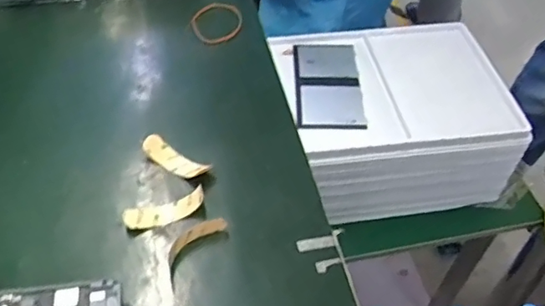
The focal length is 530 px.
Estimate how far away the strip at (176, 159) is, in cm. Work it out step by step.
Opposite edges: (143, 140), (201, 174)
True span ≈ 6.5 cm
Span in the image = √((201 - 143)² + (174 - 140)²) = 67 px
Distance from the camera = focal length × true span / span in the image = 530 × 6.5 / 67 = 51.4 cm
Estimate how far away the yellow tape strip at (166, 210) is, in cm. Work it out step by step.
Opposite edges: (124, 224), (204, 197)
True span ≈ 7.5 cm
Span in the image = √((204 - 124)² + (224 - 197)²) = 84 px
Distance from the camera = focal length × true span / span in the image = 530 × 7.5 / 84 = 47.3 cm
